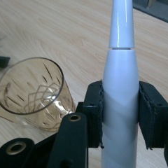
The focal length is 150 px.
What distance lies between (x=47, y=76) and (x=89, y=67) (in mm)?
105

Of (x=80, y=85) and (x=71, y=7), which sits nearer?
(x=80, y=85)

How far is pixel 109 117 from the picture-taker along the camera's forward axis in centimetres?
9.1

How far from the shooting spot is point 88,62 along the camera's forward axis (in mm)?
322

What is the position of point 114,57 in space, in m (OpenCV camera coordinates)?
(0.018, -0.016, 0.086)

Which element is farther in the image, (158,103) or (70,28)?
(70,28)

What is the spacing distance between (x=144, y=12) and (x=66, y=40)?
1.227m

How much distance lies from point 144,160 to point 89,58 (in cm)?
21.7

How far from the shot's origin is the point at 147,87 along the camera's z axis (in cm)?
8.9

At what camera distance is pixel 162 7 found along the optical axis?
1.295m

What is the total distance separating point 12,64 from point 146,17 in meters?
0.336

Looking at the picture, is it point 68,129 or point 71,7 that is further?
point 71,7

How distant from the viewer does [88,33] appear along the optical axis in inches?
14.34

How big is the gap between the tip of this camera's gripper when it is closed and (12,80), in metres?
0.152

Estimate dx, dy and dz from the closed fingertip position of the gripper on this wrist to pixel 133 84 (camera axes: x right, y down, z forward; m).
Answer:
(0.003, -0.006, -0.023)

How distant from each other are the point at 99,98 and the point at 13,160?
46 millimetres

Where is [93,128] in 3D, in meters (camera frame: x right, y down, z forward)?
(0.005, 0.022, 0.077)

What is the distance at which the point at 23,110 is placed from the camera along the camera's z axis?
230 mm

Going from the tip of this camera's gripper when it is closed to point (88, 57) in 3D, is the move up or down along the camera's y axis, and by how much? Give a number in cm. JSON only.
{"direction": "up", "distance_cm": 6.4}

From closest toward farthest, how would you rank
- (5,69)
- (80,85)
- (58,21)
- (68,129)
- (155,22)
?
1. (68,129)
2. (80,85)
3. (5,69)
4. (155,22)
5. (58,21)

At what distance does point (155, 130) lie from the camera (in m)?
0.071

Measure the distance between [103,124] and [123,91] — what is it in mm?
25

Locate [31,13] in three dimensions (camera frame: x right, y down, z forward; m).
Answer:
(-0.136, -0.187, 0.426)

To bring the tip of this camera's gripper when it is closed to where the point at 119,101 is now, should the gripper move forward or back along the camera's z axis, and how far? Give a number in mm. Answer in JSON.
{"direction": "back", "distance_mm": 23}

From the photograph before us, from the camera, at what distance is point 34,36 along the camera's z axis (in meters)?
0.379

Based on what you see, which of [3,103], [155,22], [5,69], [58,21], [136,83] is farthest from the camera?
[58,21]

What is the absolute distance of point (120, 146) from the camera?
0.297 ft
